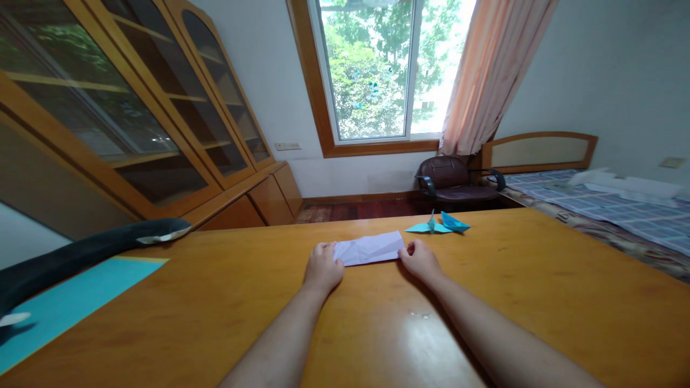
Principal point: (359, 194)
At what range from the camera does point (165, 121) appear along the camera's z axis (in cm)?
72.2

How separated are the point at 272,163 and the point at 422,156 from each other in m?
1.517

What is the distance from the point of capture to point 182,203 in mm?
807

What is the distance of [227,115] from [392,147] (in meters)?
1.337

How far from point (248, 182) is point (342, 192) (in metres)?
1.025

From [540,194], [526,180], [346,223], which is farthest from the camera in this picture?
[526,180]

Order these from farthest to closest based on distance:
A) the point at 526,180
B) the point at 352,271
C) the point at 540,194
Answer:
1. the point at 526,180
2. the point at 540,194
3. the point at 352,271

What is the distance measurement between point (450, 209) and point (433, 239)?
4.010 ft

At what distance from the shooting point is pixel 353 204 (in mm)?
1977

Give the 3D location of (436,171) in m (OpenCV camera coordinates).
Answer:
(0.757, -0.293, 1.648)

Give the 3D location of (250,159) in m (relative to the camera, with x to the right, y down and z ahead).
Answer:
(-0.869, -0.361, 1.354)

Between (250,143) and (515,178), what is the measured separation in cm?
241.8

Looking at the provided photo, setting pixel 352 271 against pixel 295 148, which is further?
pixel 295 148

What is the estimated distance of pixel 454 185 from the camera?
5.958 ft

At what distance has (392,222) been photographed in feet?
2.004

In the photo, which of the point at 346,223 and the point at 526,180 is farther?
the point at 526,180

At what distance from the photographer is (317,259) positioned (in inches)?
15.33

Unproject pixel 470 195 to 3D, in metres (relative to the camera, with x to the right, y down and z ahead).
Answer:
(0.887, 0.018, 1.333)

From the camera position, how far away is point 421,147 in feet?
5.516

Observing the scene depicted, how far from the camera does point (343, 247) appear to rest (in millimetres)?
486

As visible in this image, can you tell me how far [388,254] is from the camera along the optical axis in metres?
0.444

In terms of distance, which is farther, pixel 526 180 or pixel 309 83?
pixel 526 180

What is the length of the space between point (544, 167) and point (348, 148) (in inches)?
82.22
